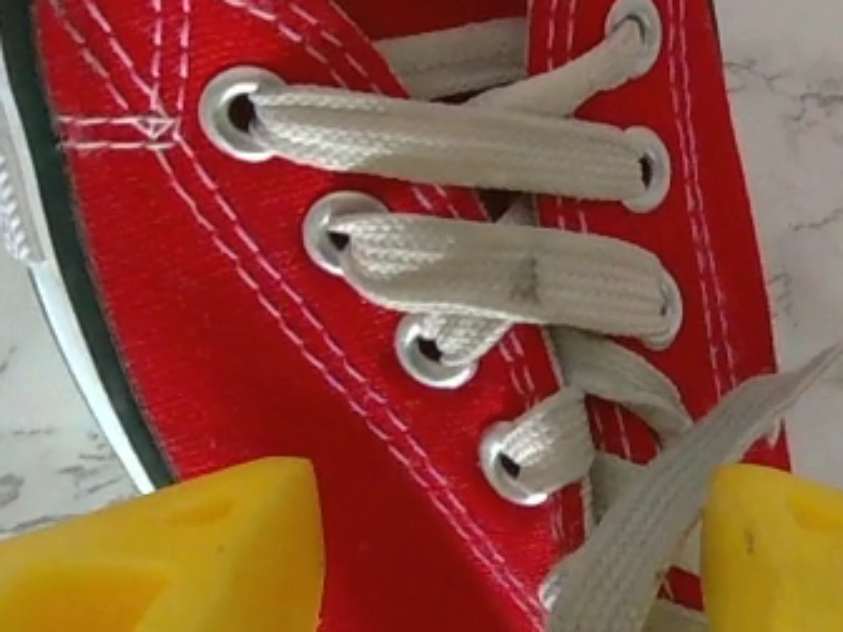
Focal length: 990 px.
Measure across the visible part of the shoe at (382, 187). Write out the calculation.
Physical size ≈ 8.6 cm
Edge pixels: (16, 253), (732, 125)
Apparent size = √((732 - 16)² + (253 - 125)²) = 727 px
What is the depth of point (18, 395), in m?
0.13
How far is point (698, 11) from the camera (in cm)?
12.2
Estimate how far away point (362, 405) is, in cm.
11.2
